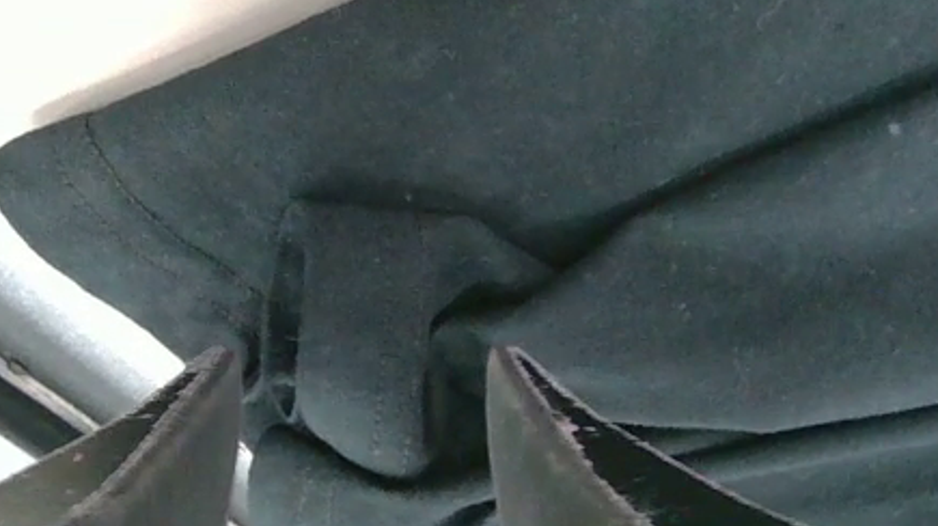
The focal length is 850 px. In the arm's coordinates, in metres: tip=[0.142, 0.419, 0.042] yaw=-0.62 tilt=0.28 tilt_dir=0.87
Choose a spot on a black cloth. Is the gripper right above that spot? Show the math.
Black cloth: pixel (716, 143)
Spot straight below the gripper: (362, 347)
Offset right in the image: about 0.060 m
Offset up in the image: about 0.035 m
Image right, in the arm's axes = (cos(yaw), sin(yaw)) = (cos(-0.62), sin(-0.62)) = (0.814, -0.581)
Image up, in the arm's axes = (-sin(yaw), cos(yaw)) = (0.581, 0.814)
Move = offset right * image right + offset up * image up = 0.060 * (0.814, -0.581) + 0.035 * (0.581, 0.814) = (0.069, -0.006) m
Target = tip + move = (0.142, 0.419) + (0.069, -0.006) = (0.211, 0.413) m
Length of the move = sqrt(0.069^2 + (-0.006)^2) = 0.069 m
Lined up (within 0.02 m)? 0.069 >= 0.02, so no
